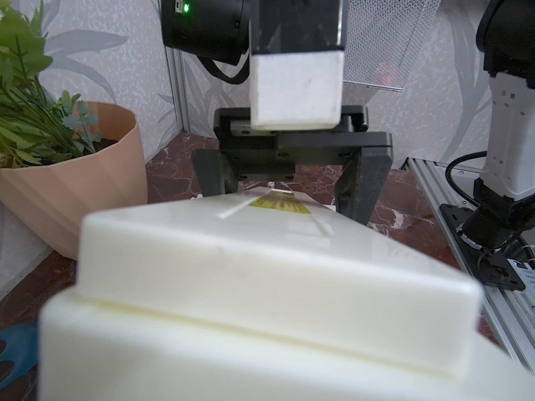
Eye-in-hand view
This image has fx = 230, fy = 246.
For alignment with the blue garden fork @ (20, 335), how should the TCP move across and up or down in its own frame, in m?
The in-plane displacement from the gripper axis to the blue garden fork @ (20, 335) amounts to 0.288 meters to the left and 0.172 meters down.
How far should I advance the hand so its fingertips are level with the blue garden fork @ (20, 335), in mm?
Along the tool axis, the blue garden fork @ (20, 335) sits beyond the tool tip by 125 millimeters.
